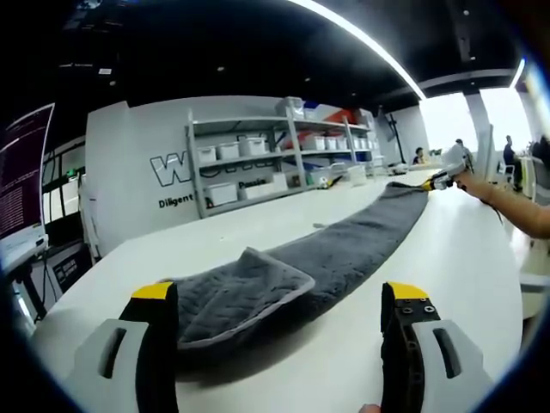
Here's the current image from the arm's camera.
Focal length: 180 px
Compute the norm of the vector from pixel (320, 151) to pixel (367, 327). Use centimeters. 319.0 cm
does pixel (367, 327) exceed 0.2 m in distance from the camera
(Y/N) N
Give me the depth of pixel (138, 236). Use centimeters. 196.8 cm
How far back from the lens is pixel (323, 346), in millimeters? 102 mm
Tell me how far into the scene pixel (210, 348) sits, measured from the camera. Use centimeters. 8.7 cm
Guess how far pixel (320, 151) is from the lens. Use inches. 120.0 in
